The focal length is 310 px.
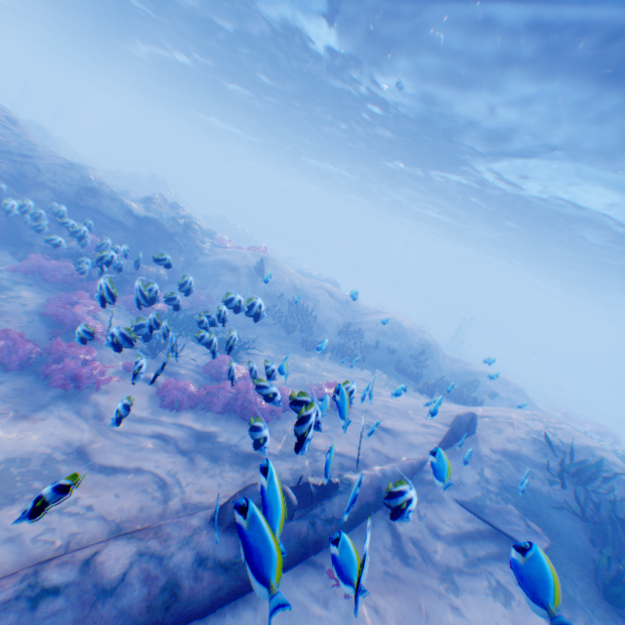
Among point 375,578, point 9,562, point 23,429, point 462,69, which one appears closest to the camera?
point 9,562

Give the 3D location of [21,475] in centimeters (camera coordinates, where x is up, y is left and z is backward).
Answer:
(-275, 492, -529)

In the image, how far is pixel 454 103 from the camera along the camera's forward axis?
1298 centimetres

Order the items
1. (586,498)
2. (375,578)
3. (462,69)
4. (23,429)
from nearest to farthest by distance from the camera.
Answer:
(375,578), (23,429), (586,498), (462,69)

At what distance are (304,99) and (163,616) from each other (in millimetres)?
22853

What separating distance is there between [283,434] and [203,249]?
41.1ft

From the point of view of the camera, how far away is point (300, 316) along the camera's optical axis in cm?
1630

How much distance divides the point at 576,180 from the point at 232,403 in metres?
18.1

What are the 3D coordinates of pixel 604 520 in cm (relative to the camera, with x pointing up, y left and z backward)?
(-454, -637, -680)

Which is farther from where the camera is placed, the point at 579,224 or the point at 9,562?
the point at 579,224

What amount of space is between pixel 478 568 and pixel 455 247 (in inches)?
1978

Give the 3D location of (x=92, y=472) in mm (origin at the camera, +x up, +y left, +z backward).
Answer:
(-2978, 4107, -5828)

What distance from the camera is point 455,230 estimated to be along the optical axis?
37438 mm

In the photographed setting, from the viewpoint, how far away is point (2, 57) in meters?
64.0

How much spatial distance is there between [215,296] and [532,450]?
13.9m

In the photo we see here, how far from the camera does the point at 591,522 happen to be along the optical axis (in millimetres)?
7020

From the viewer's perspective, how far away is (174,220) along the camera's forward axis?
1502 cm

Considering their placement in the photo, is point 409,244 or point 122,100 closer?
point 122,100

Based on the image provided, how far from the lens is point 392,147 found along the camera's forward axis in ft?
67.9

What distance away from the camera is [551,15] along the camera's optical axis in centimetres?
777

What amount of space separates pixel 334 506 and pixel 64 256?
11523mm

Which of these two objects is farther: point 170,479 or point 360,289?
point 360,289

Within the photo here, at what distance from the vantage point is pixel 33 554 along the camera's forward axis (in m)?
4.37
